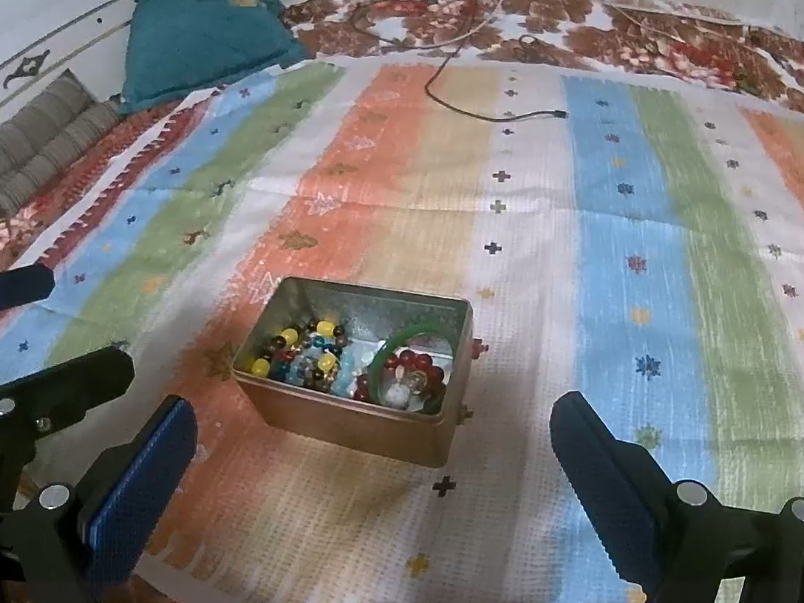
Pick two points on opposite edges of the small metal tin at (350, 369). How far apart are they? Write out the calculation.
Real size ~ 11.0 cm
Edge pixels: (333, 442), (370, 286)
Size in pixels = sqrt((370 - 333)**2 + (442 - 286)**2) = 160 px
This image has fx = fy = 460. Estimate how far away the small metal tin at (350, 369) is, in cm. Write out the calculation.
Distance from the camera = focal length * real size / size in pixels = 460 * 11.0 / 160 = 31.6 cm
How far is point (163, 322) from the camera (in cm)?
39.1
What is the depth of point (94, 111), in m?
0.77
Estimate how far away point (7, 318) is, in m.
0.41
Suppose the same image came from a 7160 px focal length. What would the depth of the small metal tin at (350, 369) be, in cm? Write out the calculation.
Distance from the camera = focal length * real size / size in pixels = 7160 * 11.0 / 160 = 492.2 cm
